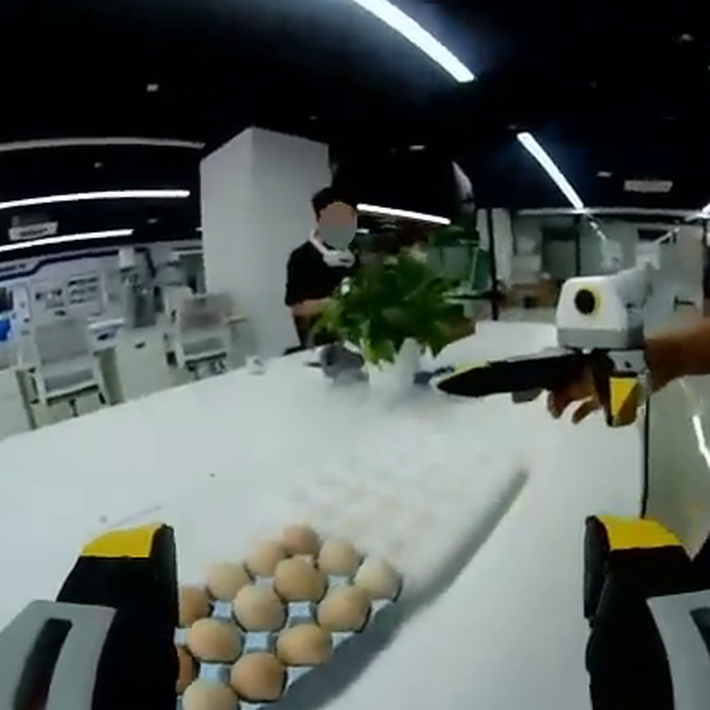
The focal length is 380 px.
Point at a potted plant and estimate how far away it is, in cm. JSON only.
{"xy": [391, 309], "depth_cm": 82.6}
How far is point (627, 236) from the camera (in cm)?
486.0
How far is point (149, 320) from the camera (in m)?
2.959
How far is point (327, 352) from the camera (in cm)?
108.8
